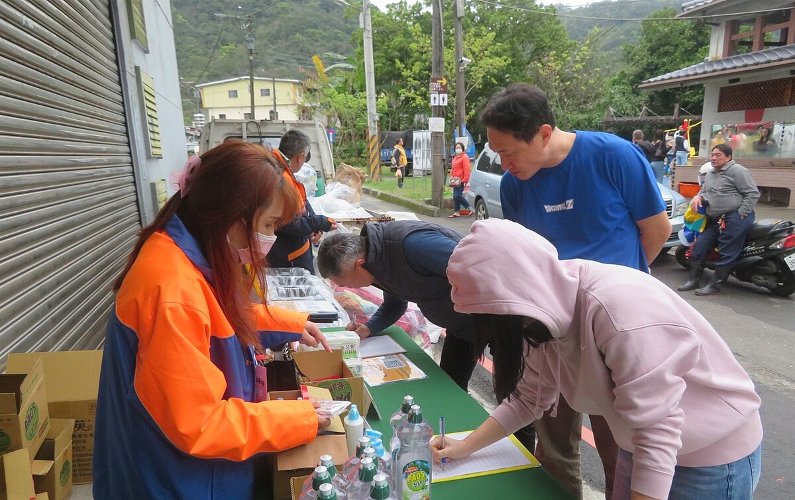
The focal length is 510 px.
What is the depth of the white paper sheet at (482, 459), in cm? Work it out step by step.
Opposite edges: (431, 474), (536, 459)
Real size ≈ 32.4 cm
Size in the image = sqrt((536 - 431)^2 + (474 - 459)^2) = 106 px
Distance = focal length * real size / size in the image = 510 * 32.4 / 106 = 155.9 cm
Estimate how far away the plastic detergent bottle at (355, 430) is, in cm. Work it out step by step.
Opposite edges: (352, 403), (349, 456)
Real size ≈ 15.6 cm
Size in the image = sqrt((352 - 349)^2 + (456 - 403)^2) = 53 px
Distance = focal length * real size / size in the image = 510 * 15.6 / 53 = 150.1 cm
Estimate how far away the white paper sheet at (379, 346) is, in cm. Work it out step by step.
Opposite edges: (360, 355), (405, 349)
Real size ≈ 22.8 cm
Size in the image = sqrt((405 - 360)^2 + (355 - 349)^2) = 45 px
Distance = focal length * real size / size in the image = 510 * 22.8 / 45 = 258.4 cm
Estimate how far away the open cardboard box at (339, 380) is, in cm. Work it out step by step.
Opposite edges: (291, 354), (372, 400)
Real size ≈ 34.2 cm
Size in the image = sqrt((372 - 291)^2 + (400 - 354)^2) = 93 px
Distance = focal length * real size / size in the image = 510 * 34.2 / 93 = 187.5 cm
